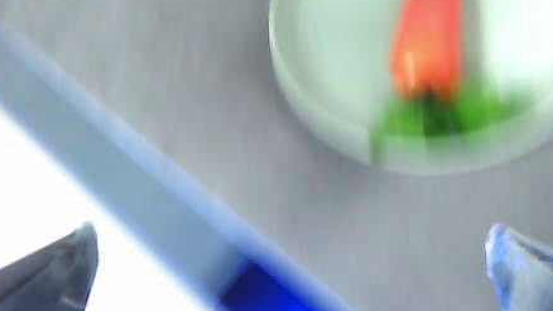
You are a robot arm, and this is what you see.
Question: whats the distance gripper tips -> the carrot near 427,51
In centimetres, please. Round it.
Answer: 19cm in a straight line.

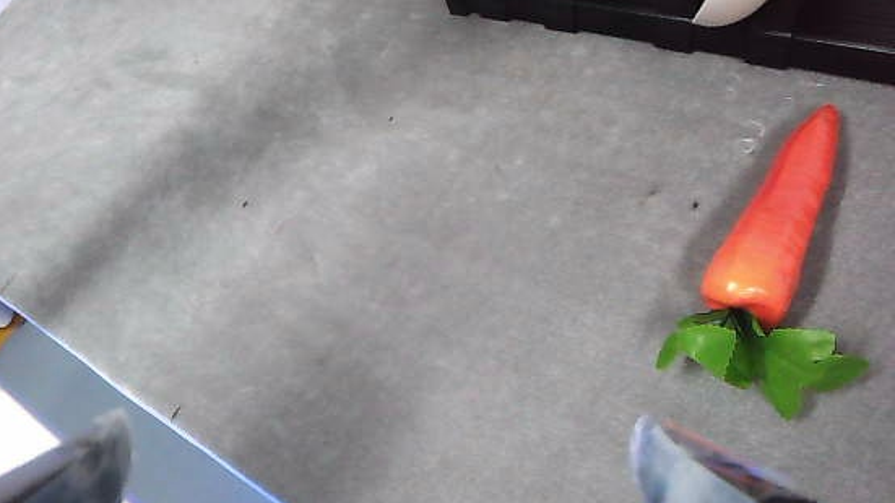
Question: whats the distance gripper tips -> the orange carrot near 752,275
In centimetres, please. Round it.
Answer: 26cm in a straight line.

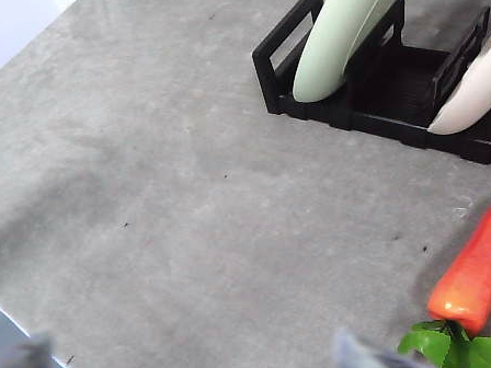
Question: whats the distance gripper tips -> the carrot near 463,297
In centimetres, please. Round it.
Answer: 27cm in a straight line.

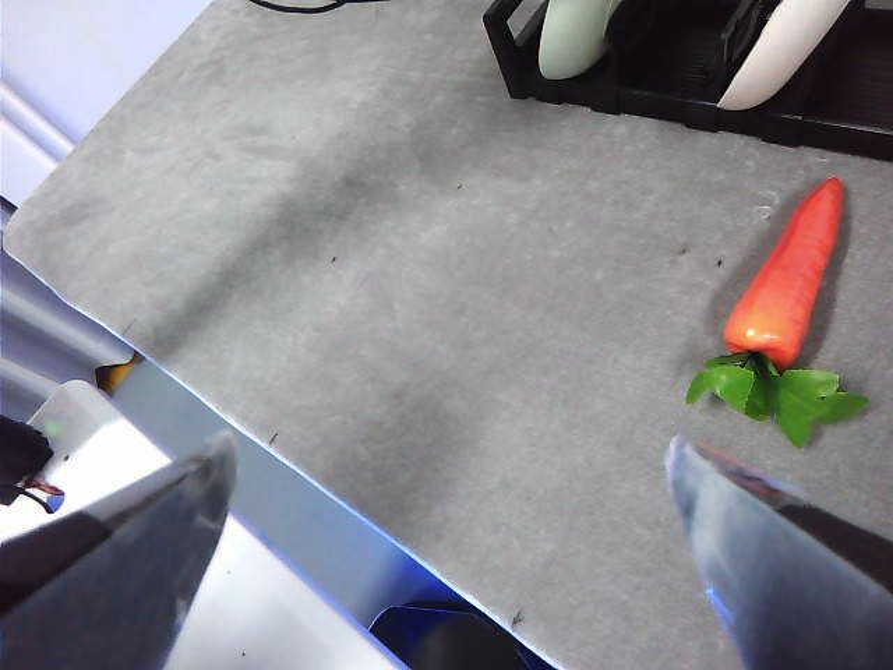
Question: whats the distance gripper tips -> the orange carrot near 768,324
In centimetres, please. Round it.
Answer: 26cm in a straight line.

